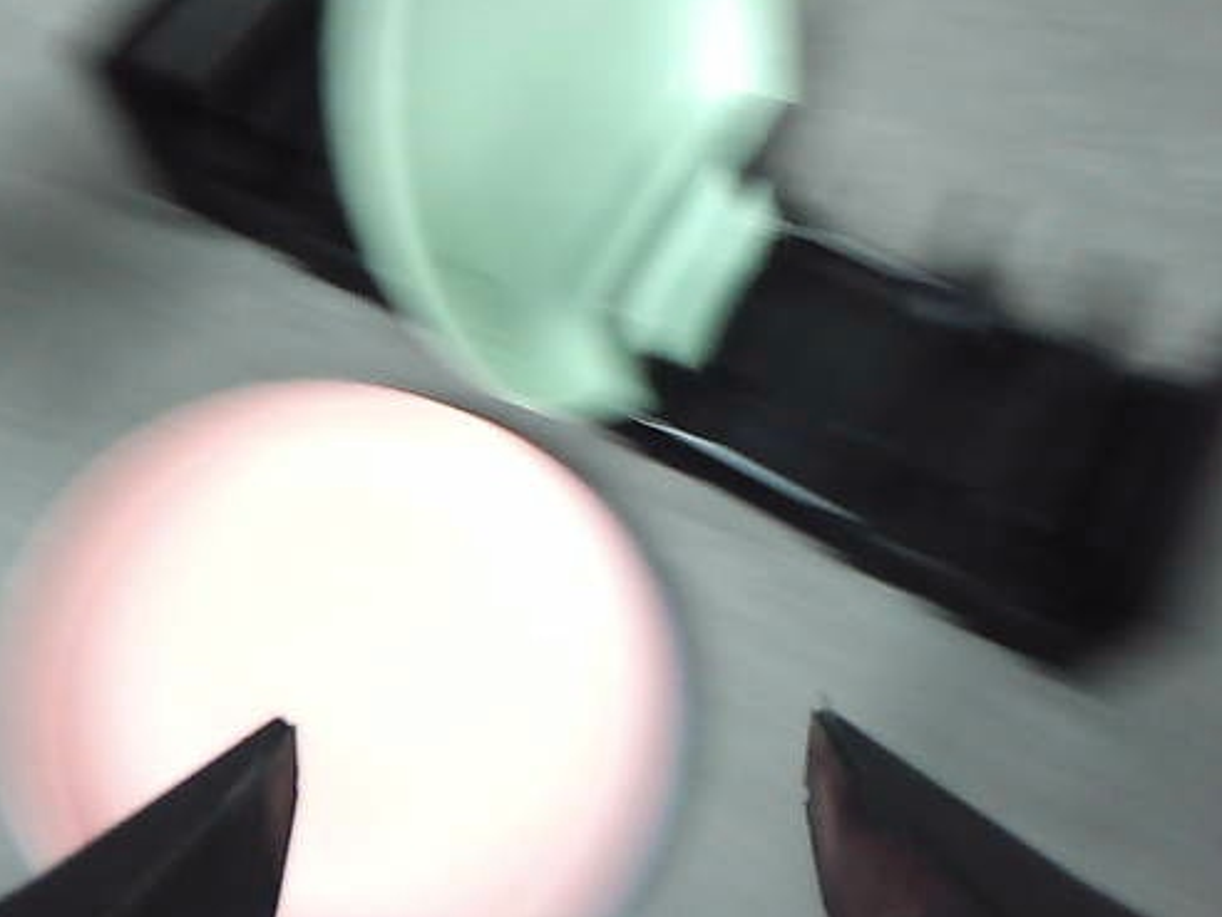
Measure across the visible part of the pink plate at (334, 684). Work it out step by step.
Real size ≈ 25.3 cm
Edges: (63, 500), (629, 896)
Apparent size = √((629 − 63)² + (896 − 500)²) = 691 px
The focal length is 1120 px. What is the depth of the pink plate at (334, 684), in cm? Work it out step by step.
Distance from the camera = focal length × real size ÷ apparent size = 1120 × 25.3 ÷ 691 = 41.0 cm
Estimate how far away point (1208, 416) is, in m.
0.361
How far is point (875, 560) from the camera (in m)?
0.388
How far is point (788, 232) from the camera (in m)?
0.426
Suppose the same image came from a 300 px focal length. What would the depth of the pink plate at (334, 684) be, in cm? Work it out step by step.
Distance from the camera = focal length × real size ÷ apparent size = 300 × 25.3 ÷ 691 = 11.0 cm
